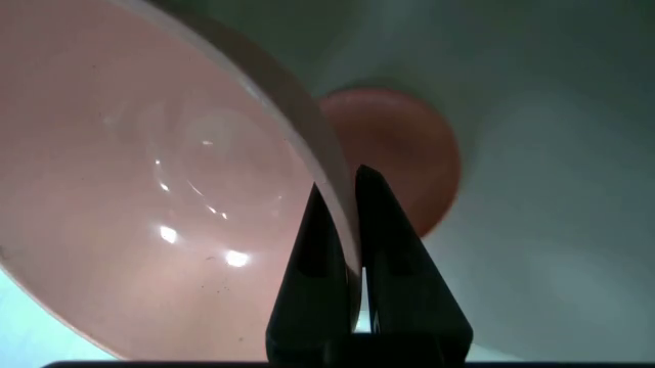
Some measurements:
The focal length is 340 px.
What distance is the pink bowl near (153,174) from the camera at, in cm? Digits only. 15.2
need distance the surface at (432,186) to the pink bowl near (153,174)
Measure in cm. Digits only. 18.2
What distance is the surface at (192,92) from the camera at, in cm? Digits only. 12.8
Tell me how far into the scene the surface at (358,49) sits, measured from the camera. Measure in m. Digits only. 0.314
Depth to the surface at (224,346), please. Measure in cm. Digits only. 14.1
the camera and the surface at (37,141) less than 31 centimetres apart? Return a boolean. True
